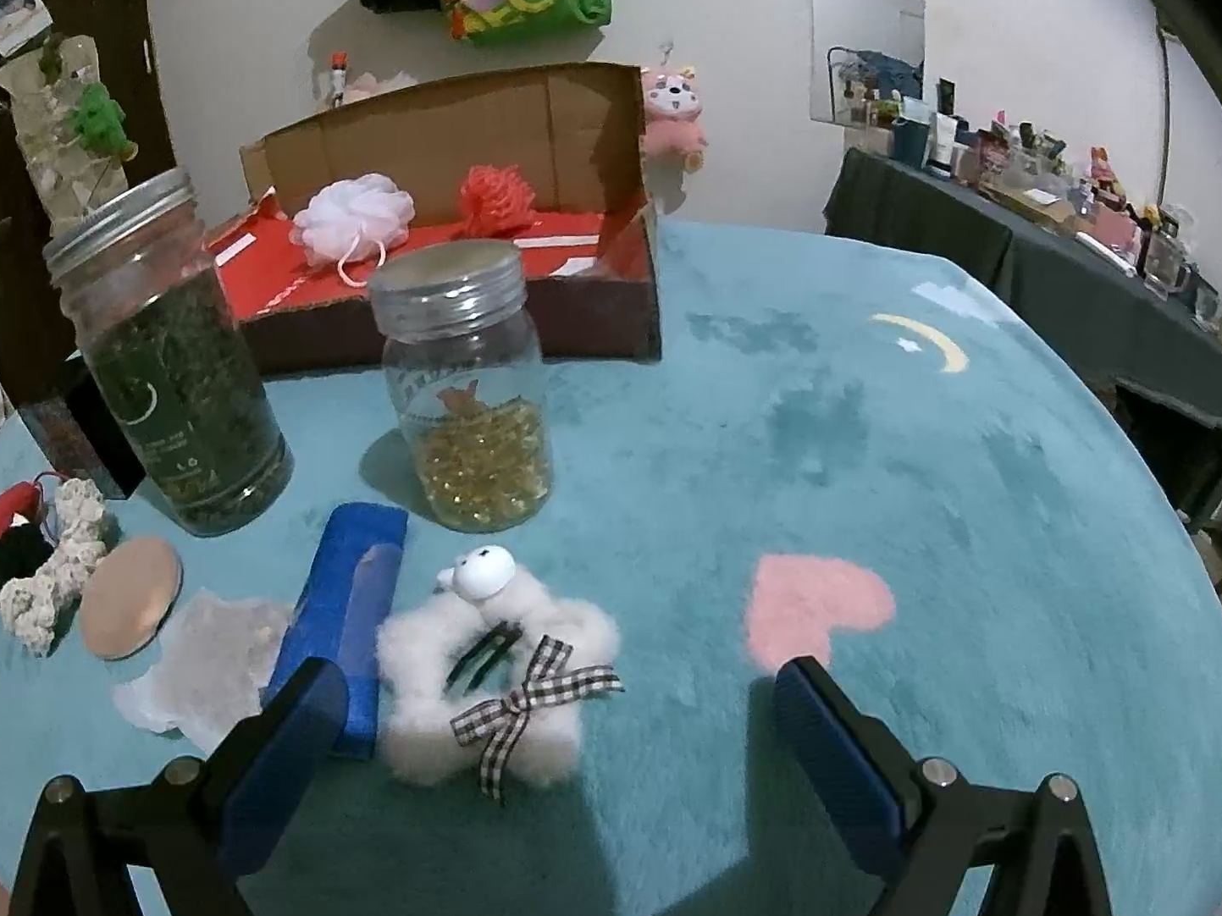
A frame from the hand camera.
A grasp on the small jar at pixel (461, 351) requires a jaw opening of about 4.2 centimetres.
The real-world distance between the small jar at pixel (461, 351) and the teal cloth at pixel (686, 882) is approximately 13.0 centimetres.
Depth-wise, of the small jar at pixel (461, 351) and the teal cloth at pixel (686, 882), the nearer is the teal cloth.
